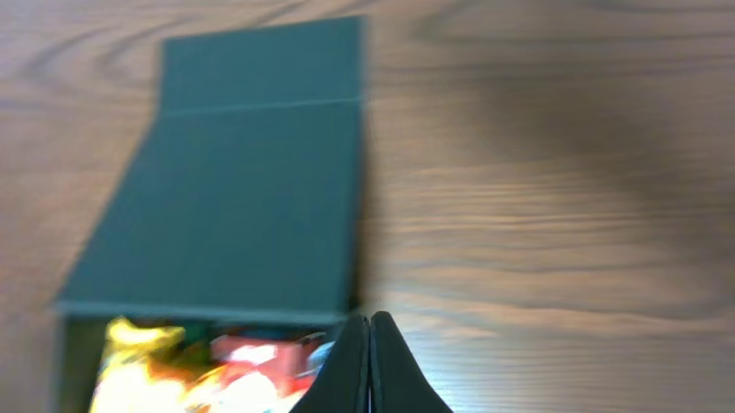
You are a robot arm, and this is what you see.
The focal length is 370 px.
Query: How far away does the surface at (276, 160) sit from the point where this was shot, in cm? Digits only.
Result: 29.0
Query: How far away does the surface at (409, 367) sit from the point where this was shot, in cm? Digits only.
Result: 7.0
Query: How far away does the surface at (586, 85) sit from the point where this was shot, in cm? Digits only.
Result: 28.3
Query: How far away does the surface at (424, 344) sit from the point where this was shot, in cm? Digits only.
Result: 28.2
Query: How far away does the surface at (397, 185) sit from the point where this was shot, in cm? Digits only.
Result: 30.0
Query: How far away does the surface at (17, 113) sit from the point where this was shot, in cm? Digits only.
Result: 37.8
